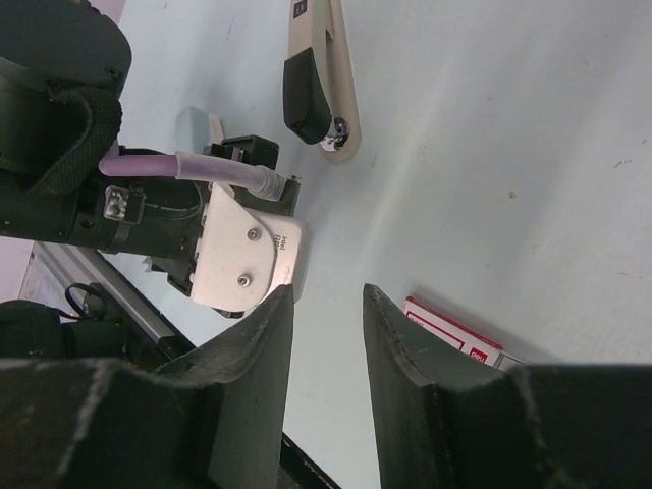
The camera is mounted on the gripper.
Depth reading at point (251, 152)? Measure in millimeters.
217

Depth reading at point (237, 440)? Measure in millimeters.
62

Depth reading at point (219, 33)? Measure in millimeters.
425

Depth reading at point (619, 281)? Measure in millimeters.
212

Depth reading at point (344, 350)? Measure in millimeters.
307

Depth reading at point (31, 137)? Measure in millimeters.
147

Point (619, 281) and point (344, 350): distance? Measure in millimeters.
184

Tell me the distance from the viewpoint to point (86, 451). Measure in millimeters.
30

